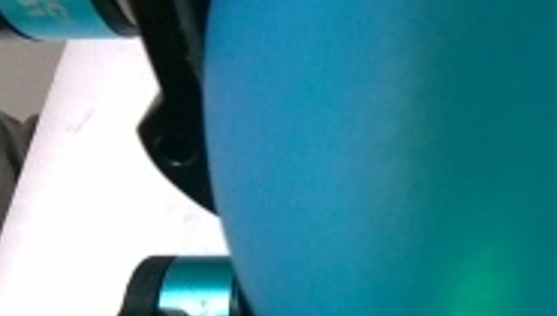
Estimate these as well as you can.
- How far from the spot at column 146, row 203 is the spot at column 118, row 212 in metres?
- 0.014 m.
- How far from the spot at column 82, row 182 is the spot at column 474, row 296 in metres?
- 0.338 m.
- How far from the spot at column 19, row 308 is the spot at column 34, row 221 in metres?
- 0.045 m.
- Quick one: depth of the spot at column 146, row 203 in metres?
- 0.350 m.
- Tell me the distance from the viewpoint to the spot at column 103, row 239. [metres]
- 0.344 m.
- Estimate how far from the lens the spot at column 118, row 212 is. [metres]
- 0.350 m.
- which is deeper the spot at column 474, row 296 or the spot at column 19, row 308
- The spot at column 19, row 308.
